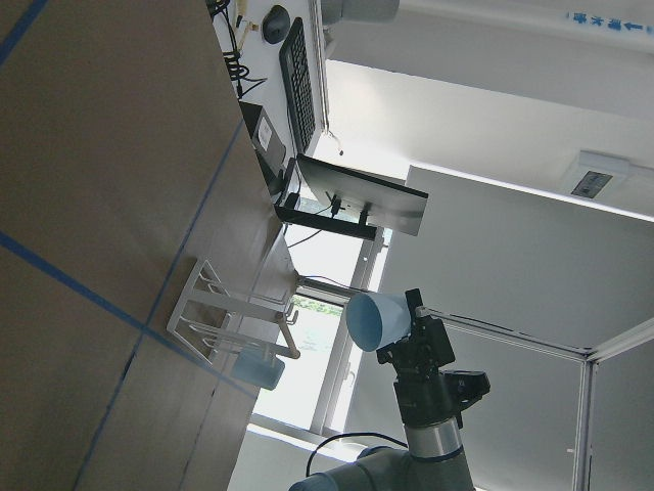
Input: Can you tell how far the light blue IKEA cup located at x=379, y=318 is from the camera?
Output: 26.4 in
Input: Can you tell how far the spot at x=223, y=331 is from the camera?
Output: 32.0 in
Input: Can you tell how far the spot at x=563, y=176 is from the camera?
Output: 103.5 in
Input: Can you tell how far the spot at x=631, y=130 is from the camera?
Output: 85.9 in
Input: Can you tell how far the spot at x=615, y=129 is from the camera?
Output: 86.9 in
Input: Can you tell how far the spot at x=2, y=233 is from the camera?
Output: 16.3 in
